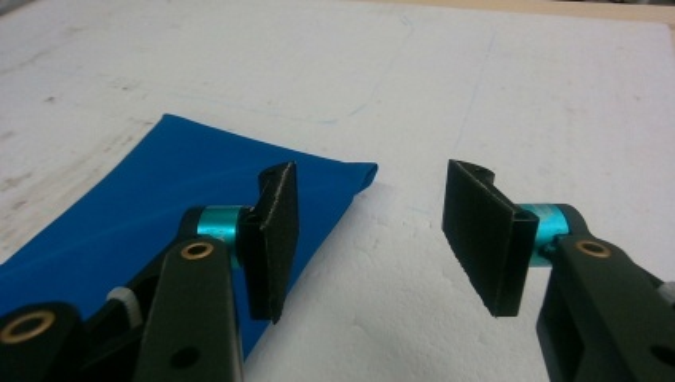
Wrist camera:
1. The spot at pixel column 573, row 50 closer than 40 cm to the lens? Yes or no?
yes
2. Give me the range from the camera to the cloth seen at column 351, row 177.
Estimated at 20.1 cm.
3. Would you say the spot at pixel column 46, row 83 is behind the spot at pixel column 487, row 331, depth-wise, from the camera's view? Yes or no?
yes
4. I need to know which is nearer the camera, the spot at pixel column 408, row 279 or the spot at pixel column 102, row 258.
The spot at pixel column 408, row 279, I think.
